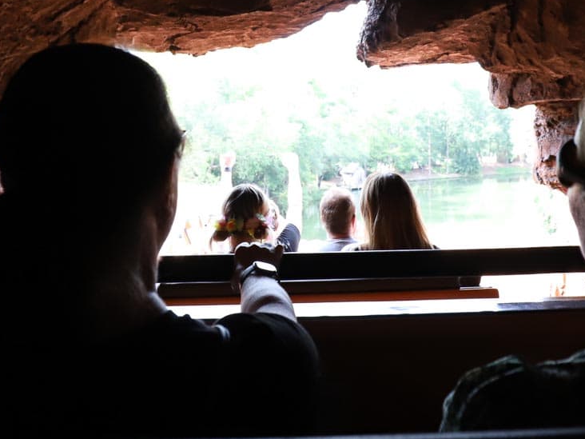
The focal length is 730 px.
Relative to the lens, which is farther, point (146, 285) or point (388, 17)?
point (388, 17)

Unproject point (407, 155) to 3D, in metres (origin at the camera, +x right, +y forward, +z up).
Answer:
(1.23, 7.78, 0.68)

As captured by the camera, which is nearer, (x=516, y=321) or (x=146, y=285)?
(x=146, y=285)

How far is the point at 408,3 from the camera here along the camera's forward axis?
3.50 metres

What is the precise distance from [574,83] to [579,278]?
96.9 inches

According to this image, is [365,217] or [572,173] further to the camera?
[365,217]

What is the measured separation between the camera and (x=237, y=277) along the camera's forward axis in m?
1.49

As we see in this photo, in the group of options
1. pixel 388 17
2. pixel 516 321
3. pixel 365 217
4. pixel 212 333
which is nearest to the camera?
pixel 212 333

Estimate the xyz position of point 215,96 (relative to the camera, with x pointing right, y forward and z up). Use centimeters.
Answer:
(-91, 857, 146)

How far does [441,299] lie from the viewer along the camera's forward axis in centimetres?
228

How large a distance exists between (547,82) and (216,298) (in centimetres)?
281

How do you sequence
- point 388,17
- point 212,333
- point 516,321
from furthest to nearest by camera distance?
point 388,17, point 516,321, point 212,333

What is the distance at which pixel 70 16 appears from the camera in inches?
99.2

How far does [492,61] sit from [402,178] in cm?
116

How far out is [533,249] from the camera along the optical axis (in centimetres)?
210

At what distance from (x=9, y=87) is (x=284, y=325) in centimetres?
44

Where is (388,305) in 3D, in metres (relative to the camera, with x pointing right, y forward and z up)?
(0.24, 1.85, -0.21)

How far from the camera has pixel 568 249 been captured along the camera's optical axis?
6.98 feet

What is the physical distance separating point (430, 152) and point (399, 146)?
0.45m

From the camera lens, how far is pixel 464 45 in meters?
3.78

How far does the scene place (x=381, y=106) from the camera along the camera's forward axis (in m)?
8.46

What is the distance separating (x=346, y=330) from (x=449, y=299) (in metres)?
0.59

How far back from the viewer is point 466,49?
3.87 meters
